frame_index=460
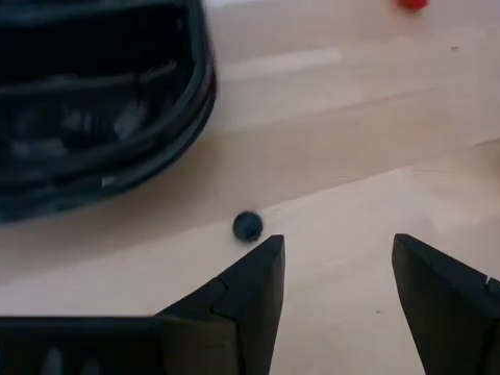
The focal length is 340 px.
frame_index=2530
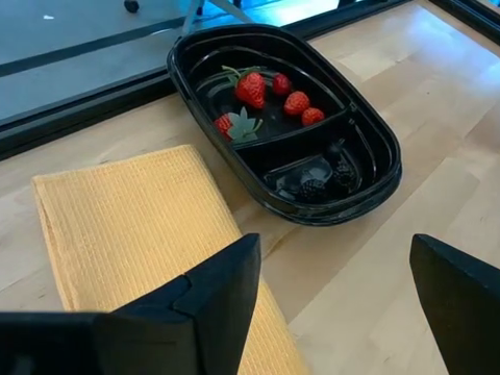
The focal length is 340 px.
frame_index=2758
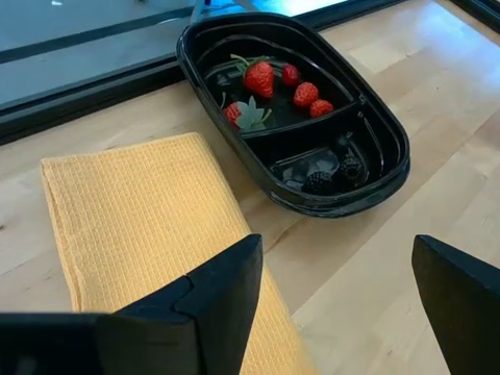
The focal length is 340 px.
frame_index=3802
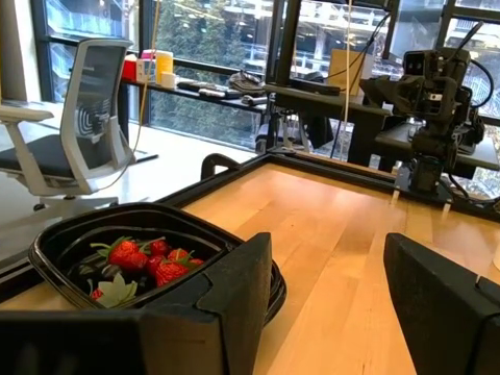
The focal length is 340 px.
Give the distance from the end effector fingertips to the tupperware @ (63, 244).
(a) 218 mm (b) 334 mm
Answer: b
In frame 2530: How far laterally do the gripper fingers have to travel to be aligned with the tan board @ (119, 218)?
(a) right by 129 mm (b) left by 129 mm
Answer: b
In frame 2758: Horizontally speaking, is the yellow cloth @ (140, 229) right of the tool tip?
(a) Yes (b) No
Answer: b
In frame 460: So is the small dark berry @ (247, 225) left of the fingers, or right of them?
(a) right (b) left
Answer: b
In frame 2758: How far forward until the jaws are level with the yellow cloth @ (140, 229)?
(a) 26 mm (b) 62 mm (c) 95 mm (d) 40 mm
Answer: c
